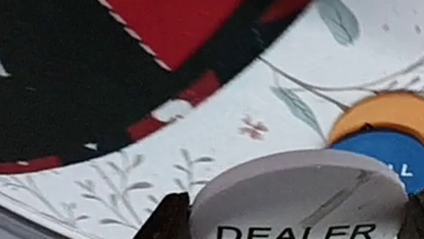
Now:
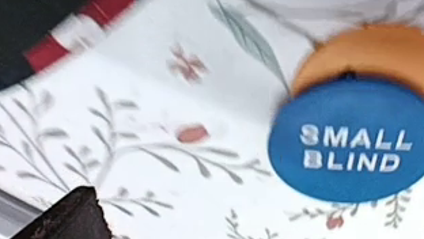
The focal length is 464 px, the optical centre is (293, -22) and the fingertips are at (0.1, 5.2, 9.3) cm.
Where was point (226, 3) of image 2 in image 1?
[283, 85]
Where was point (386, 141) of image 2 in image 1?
[394, 173]
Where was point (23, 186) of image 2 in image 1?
[103, 231]
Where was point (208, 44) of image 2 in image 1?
[269, 113]
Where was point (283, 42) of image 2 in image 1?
[322, 109]
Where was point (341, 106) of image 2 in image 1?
[363, 149]
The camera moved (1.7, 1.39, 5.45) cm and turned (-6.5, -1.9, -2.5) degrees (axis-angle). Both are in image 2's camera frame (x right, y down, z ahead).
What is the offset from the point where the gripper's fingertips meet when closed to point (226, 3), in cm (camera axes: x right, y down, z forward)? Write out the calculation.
In image 1: (283, 85)
Lens distortion: small
Without the rotation = (283, 85) rotated by (6.5, 1.9, 2.5) degrees = (295, 31)
Disparity in x = 295 - 226 = 69 px
Pixels from centre = 295 - 293 = 2 px
Depth = (focal length * move right - pixels from centre * move ahead) / disparity = (464 * 1.7 - 2 * 5.45) / 69 = (788.8 - 10.9) / 69 = 777.9 / 69 = 11.3 cm
Right of the camera = (x - centre x) * depth / focal length = (226 - 293) * 11.3 / 464 = -1.6 cm
Down from the camera = (y - centre y) * depth / focal length = (3 - (-22)) * 11.3 / 464 = 0.6 cm
Offset = (right, down, depth) - fingertips = (-1.6, 0.6, 11.3) - (0.1, 5.2, 9.3) = (-1.7, -4.6, 2.0) cm
If I closed now, would that point be between the fingertips? no
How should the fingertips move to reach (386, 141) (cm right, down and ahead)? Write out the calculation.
In image 1: (394, 173)
Lens distortion: too large to triangulate
Depth: about 11.8 cm
Right of the camera: about 2.5 cm
Down from the camera: about 4.4 cm
Offset = (right, down, depth) - fingertips = (2.5, 4.4, 11.8) - (0.1, 5.2, 9.3) = (2.4, -0.8, 2.5) cm
If I closed now, would that point be between the fingertips? no
